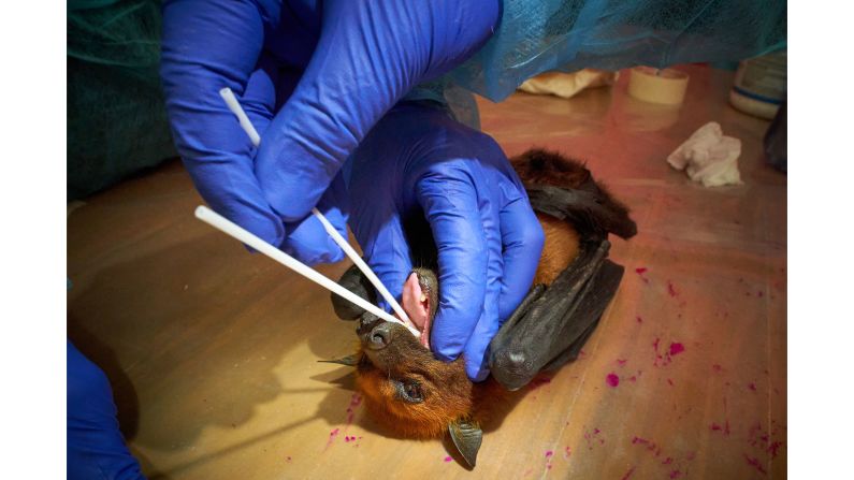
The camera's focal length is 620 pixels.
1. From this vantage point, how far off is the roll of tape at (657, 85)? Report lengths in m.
approximately 0.714 m
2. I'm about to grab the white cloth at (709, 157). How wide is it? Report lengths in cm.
approximately 6.0 cm
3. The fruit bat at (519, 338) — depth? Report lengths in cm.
approximately 32.8 cm
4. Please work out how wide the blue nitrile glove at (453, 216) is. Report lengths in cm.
approximately 9.8 cm
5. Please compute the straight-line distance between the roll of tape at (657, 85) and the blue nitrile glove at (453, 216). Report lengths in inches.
approximately 19.1 in
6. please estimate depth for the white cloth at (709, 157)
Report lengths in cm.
approximately 57.5 cm
